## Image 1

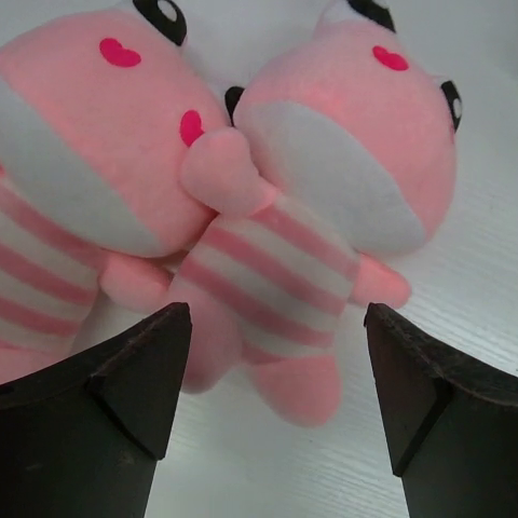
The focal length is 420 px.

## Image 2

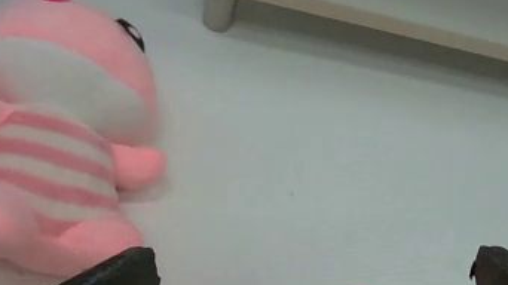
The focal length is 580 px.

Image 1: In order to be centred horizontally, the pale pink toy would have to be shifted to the left.
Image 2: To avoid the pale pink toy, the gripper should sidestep right.
